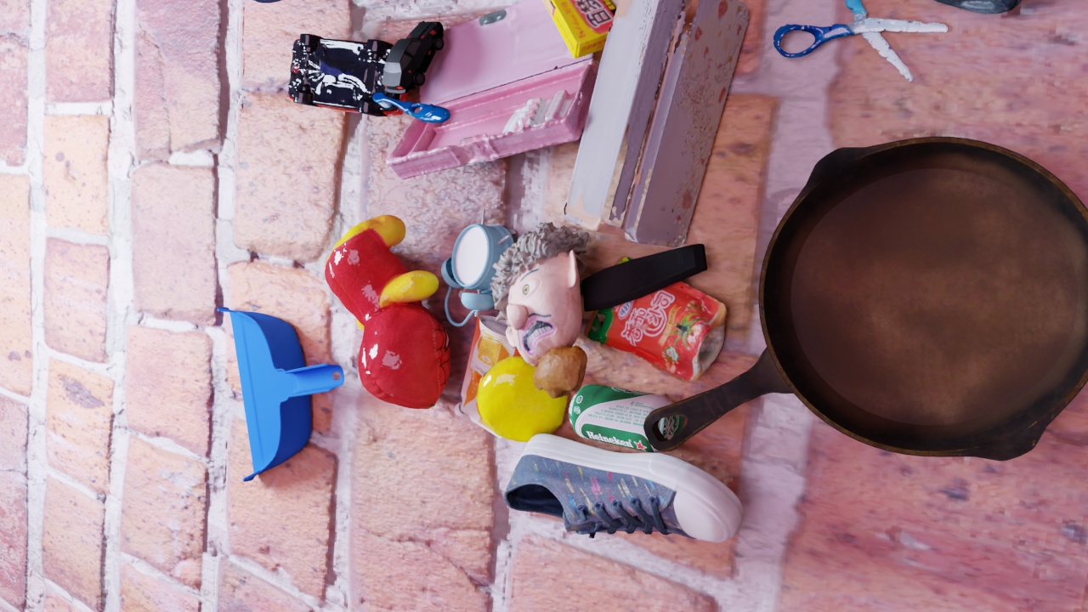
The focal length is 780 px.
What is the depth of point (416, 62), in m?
0.812
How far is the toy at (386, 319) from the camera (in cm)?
86.3
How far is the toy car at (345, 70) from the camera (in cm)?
90.9
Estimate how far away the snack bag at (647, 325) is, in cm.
72.2
